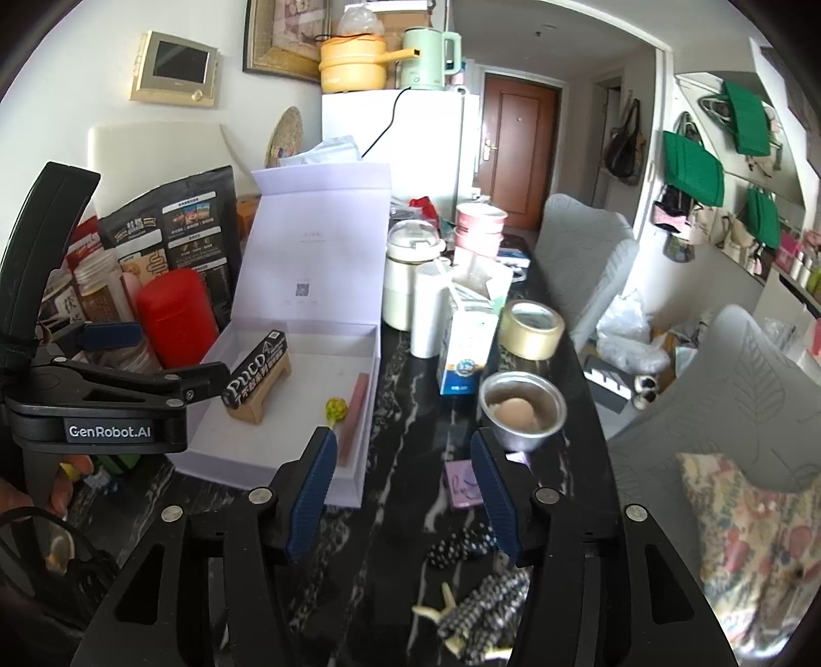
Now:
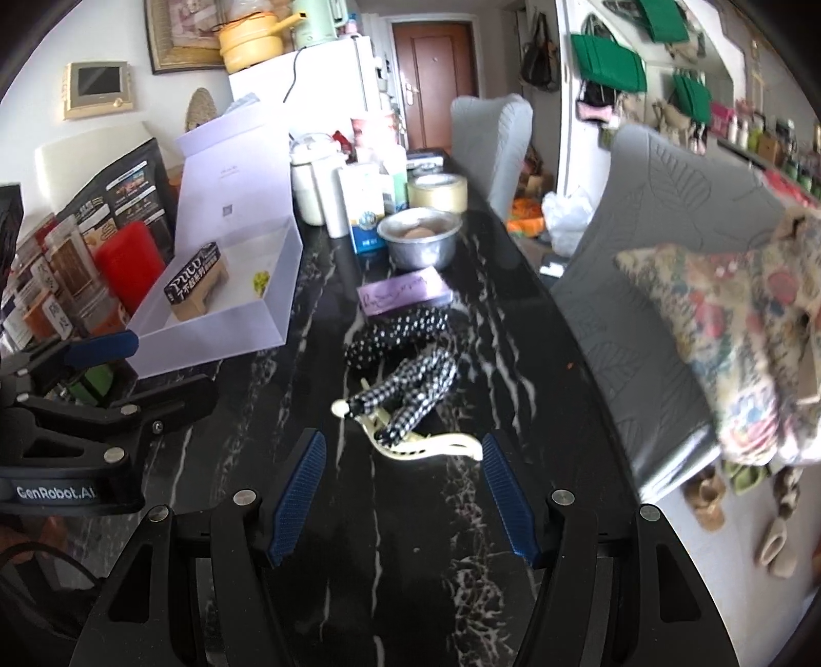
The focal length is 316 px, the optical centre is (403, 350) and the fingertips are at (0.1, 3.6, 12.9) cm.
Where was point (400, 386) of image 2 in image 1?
[485, 611]
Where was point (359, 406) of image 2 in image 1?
[451, 633]
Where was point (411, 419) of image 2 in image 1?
[490, 646]
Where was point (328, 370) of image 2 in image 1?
[406, 556]
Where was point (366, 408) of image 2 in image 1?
[452, 633]
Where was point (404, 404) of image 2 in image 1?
[485, 627]
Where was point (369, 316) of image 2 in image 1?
[456, 506]
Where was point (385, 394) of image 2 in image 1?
[470, 617]
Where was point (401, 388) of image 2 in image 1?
[484, 612]
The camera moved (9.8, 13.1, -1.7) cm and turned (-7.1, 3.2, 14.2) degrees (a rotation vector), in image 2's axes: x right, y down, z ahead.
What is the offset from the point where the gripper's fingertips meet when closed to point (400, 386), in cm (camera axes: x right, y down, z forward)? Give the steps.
Match in image 1: (485, 611)
Lens distortion: too large to triangulate
Estimated depth: about 22.1 cm
Right of the camera = (x - centre x) * depth / focal length = (400 - 403) * 22.1 / 316 = -0.2 cm
Down from the camera = (y - centre y) * depth / focal length = (386 - 350) * 22.1 / 316 = 2.5 cm
Offset = (right, down, depth) - fingertips = (-0.2, 2.5, 22.1) - (0.1, 3.6, 12.9) = (-0.3, -1.1, 9.2) cm
Between the fingers? no
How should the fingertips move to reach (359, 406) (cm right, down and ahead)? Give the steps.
Match in image 1: (451, 633)
Lens distortion: too large to triangulate
Estimated depth: about 19.9 cm
Right of the camera = (x - centre x) * depth / focal length = (359 - 403) * 19.9 / 316 = -2.8 cm
Down from the camera = (y - centre y) * depth / focal length = (406 - 350) * 19.9 / 316 = 3.5 cm
Offset = (right, down, depth) - fingertips = (-2.8, 3.5, 19.9) - (0.1, 3.6, 12.9) = (-2.9, -0.1, 7.0) cm
Between the fingers? no
